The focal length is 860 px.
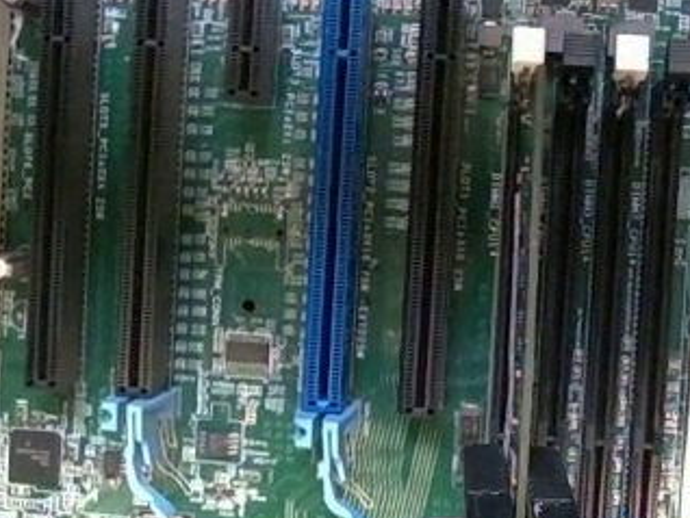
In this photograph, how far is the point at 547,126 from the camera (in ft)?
0.582

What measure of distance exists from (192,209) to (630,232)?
0.315 ft

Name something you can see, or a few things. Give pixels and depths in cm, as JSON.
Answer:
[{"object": "motherboard", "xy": [250, 306], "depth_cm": 19.3}, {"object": "ram", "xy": [517, 306], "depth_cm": 18.2}]

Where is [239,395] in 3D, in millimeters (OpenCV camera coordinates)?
(-23, 30, 195)

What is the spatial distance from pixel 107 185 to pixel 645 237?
11.9 centimetres

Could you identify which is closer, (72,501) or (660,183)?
(660,183)

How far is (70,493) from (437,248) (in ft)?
0.331

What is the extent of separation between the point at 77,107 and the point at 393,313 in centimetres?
8.2

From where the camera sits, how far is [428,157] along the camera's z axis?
0.582ft

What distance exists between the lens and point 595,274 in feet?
0.583

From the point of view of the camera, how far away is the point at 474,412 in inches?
7.33

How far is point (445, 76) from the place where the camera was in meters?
0.175

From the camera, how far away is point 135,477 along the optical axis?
0.182m

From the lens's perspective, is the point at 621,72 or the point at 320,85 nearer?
the point at 621,72

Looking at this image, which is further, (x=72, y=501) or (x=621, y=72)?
(x=72, y=501)

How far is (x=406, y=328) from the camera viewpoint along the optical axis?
18.0 centimetres

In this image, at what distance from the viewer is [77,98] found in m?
0.191

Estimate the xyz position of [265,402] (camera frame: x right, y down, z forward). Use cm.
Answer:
(-1.7, 3.2, 19.4)
